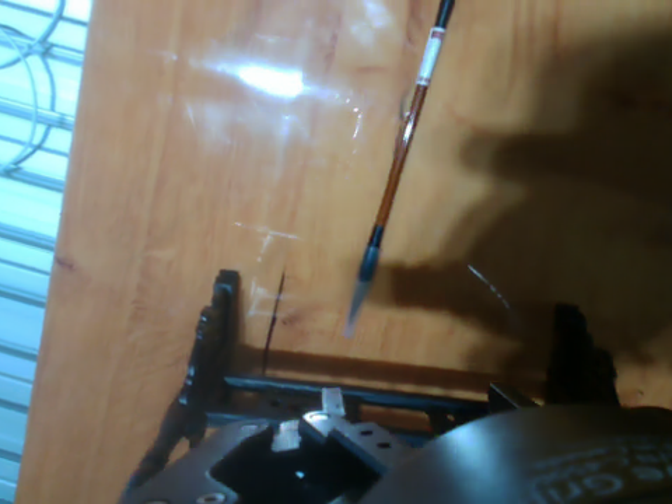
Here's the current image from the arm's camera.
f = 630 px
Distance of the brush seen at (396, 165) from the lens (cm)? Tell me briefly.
The distance from the camera to the brush seen at (396, 165) is 43.9 centimetres.
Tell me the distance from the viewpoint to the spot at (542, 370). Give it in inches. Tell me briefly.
The range from the camera to the spot at (542, 370) is 18.4 inches.
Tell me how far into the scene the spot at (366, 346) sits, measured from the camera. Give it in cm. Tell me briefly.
The estimated depth of the spot at (366, 346) from the camera is 46.8 centimetres.
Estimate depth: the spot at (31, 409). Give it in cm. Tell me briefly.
Measured from the camera, the spot at (31, 409) is 48.7 centimetres away.
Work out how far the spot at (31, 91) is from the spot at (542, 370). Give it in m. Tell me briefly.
The distance separating the spot at (31, 91) and the spot at (542, 370) is roughly 0.415 metres.
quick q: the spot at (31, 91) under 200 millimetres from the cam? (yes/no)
no
